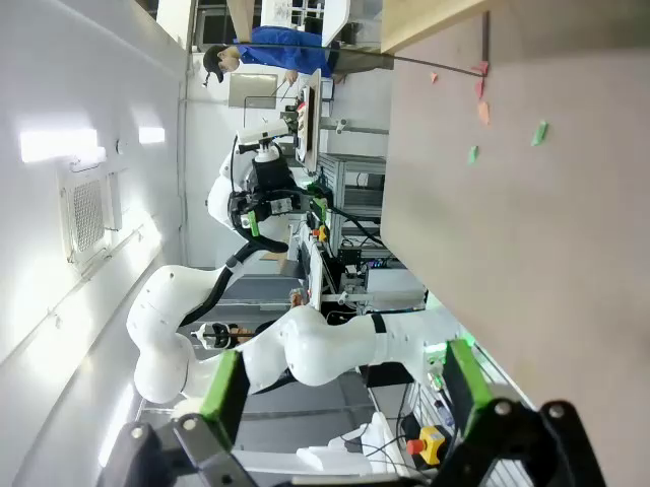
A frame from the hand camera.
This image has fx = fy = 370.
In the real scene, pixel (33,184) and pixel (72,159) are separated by 0.55m, point to point.
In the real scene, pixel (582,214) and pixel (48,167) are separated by 2.72m, point to point.
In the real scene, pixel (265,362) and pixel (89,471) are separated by 2.59m, point to point.
